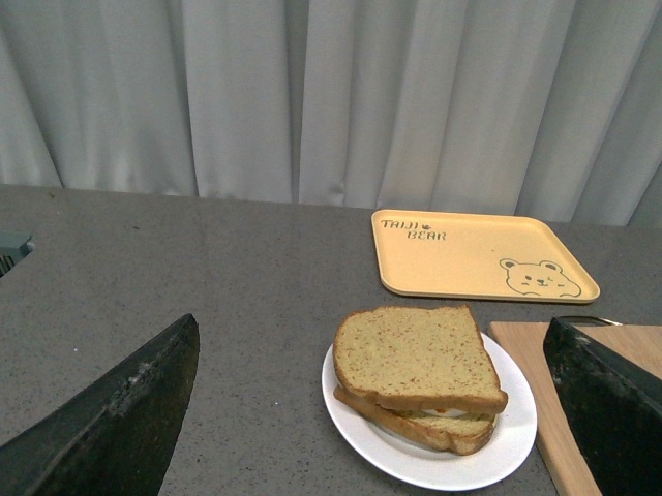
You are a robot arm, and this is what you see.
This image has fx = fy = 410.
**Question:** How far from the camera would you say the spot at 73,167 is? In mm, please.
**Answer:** It's 759 millimeters away.

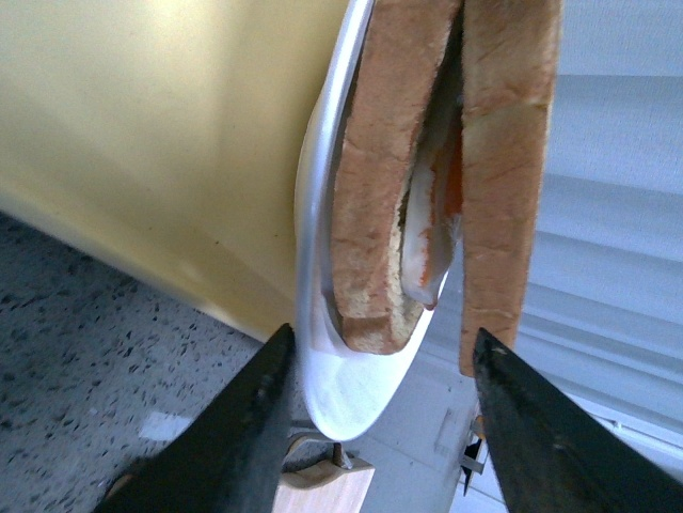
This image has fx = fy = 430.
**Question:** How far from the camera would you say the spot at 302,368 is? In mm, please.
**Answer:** It's 110 millimeters away.

